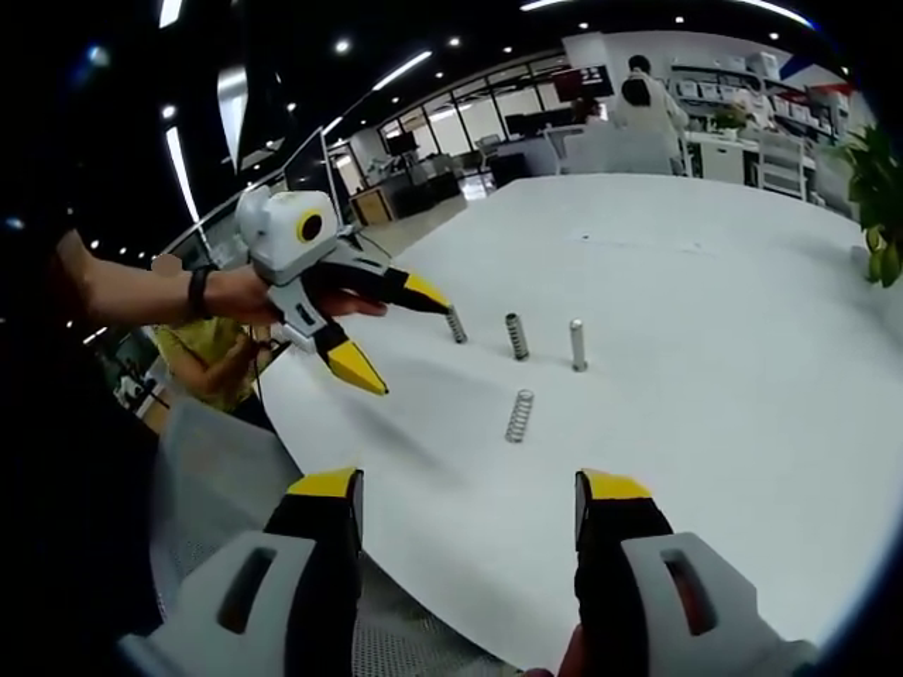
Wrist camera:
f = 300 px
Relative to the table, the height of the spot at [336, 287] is 15.6 centimeters.
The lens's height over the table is 23.7 centimeters.
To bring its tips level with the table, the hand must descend 11.5 centimeters.
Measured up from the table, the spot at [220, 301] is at 20.9 centimeters.
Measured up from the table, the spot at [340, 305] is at 14.1 centimeters.
